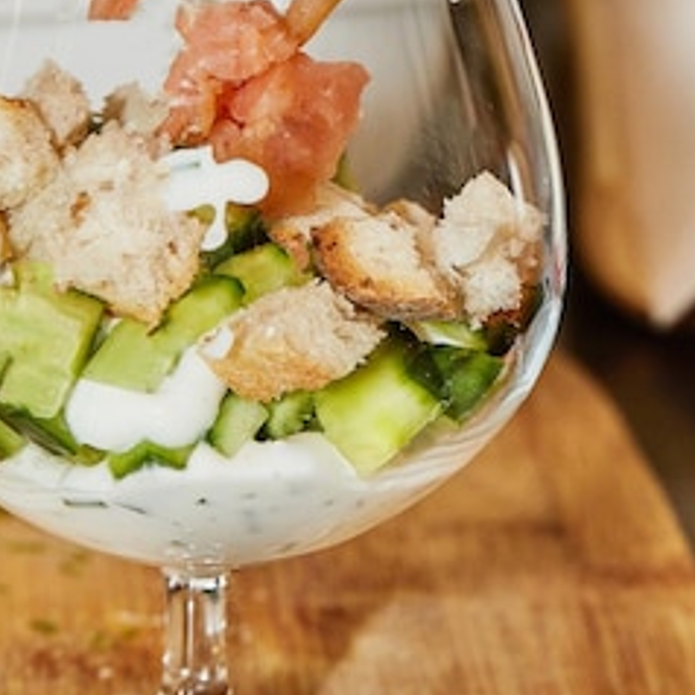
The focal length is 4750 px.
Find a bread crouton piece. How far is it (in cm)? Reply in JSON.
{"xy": [112, 226], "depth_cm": 57.1}
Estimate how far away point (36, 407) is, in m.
0.579
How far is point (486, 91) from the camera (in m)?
0.608
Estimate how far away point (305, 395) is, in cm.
57.8
